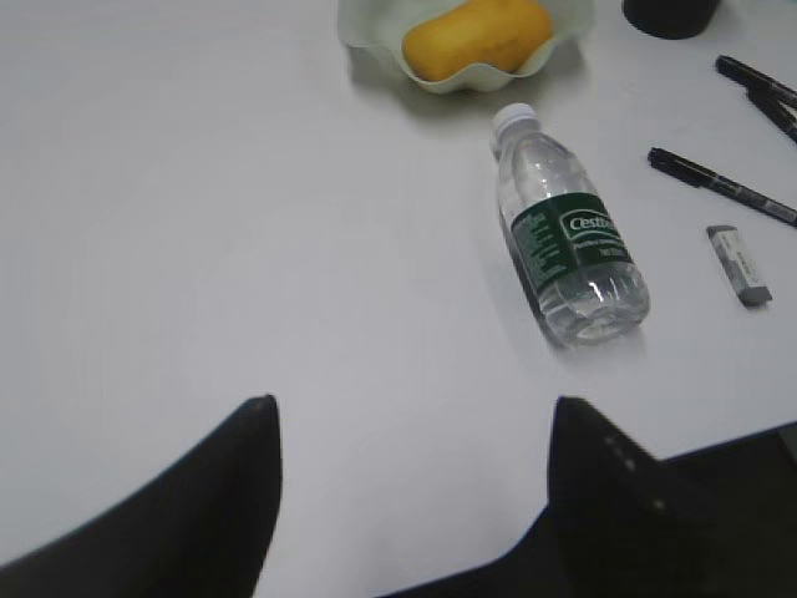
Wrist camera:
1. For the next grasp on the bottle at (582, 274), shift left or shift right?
Right!
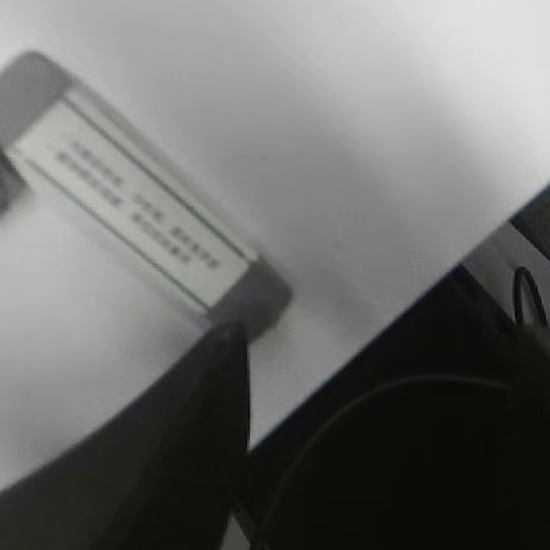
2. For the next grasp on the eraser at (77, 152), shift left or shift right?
Left!
